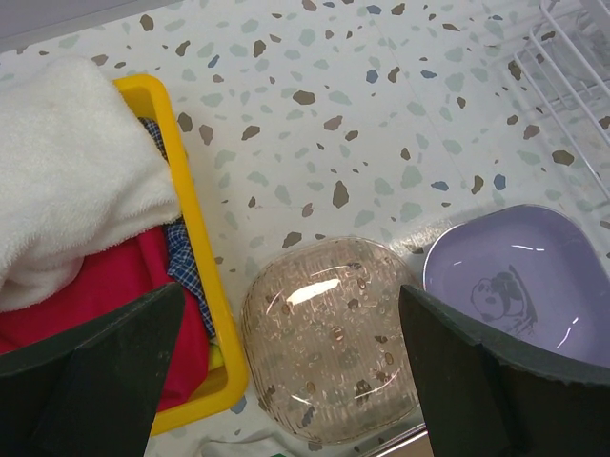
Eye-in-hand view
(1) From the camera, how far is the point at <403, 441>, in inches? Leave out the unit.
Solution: 9.7
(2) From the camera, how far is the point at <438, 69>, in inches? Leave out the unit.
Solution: 14.5
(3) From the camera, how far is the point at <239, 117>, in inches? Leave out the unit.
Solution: 13.5
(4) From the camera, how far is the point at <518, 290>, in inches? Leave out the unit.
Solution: 12.3
